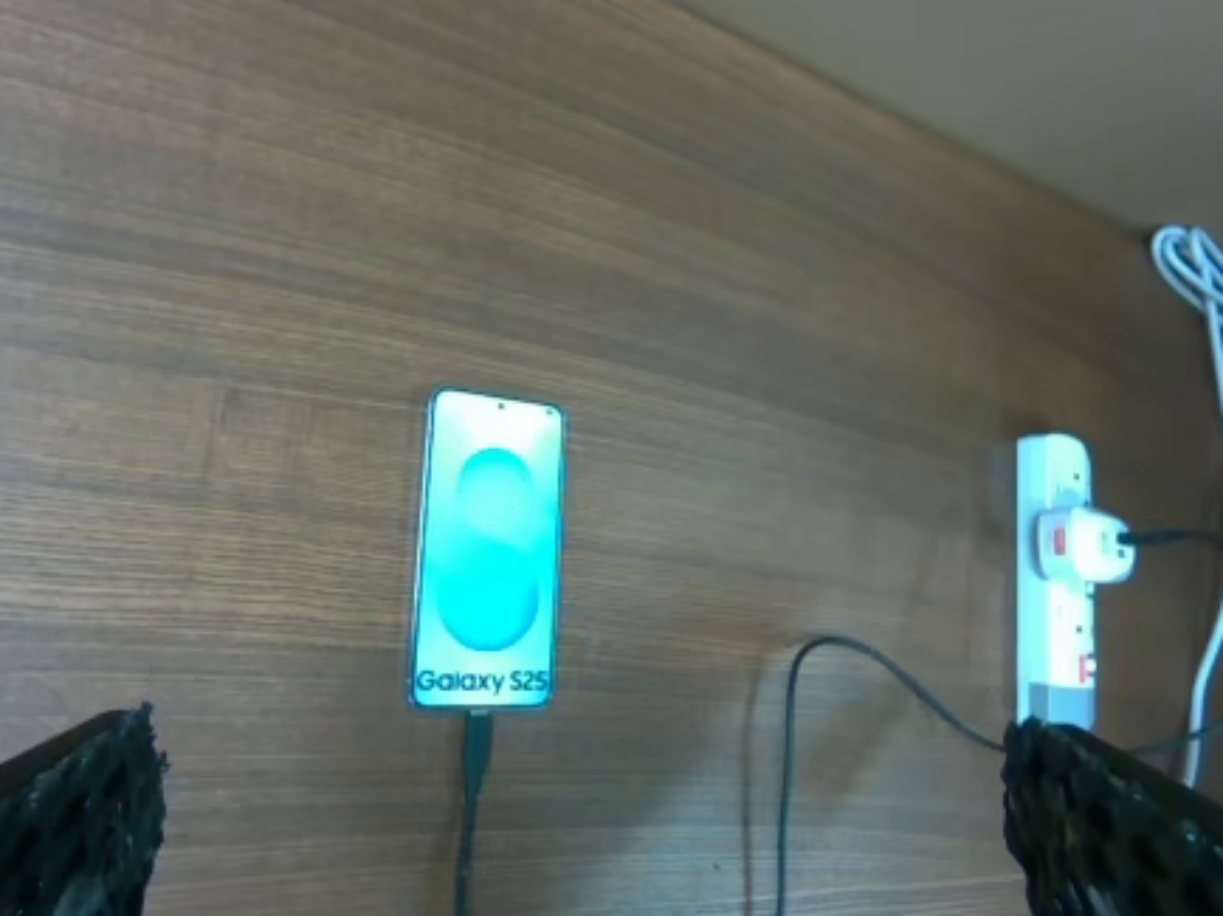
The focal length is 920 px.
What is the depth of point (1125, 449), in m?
0.737
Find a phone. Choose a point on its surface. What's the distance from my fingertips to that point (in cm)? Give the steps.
Where the fingertips would meet: at (592, 762), depth ≈ 9.5 cm
Phone: at (491, 489), depth ≈ 43.5 cm
Forward = object depth - fingertip depth = 43.5 - 9.5 = 34.0 cm
Right of the fingertips ≈ -5.1 cm
Down from the fingertips ≈ -1.0 cm
Straight-line distance = √(forward² + right² + down²) = √(34.0² + (-5.1)² + (-1.0)²) = 34.4 cm
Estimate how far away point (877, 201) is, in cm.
62.3
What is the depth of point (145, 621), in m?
0.358
